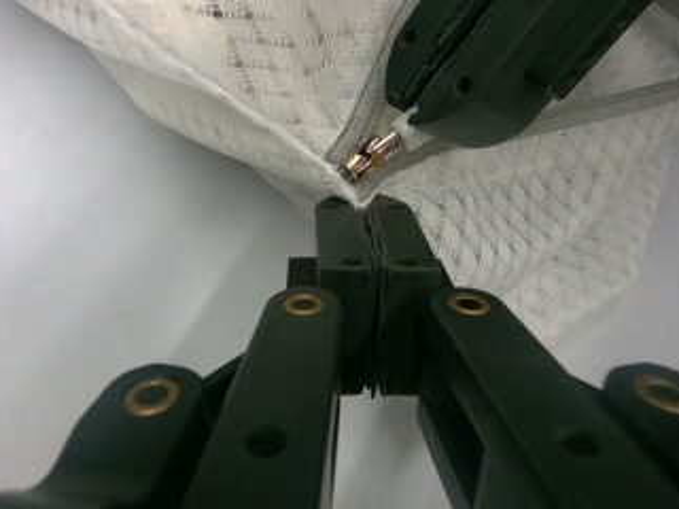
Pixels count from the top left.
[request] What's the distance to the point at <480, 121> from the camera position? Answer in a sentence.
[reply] The depth of the point at <480, 121> is 0.09 m.
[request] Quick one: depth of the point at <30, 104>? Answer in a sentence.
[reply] From where the picture was taken, the point at <30, 104> is about 0.15 m away.
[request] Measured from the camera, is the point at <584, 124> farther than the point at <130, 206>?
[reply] yes
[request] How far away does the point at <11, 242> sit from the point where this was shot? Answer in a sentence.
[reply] Seen from the camera, the point at <11, 242> lies at a depth of 0.13 m.
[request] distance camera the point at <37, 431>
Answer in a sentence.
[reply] The point at <37, 431> lies at roughly 0.11 m from the camera.
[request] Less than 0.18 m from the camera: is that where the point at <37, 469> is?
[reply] yes
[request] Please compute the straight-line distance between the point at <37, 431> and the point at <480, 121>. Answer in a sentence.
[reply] The real-world distance between the point at <37, 431> and the point at <480, 121> is approximately 0.13 m.
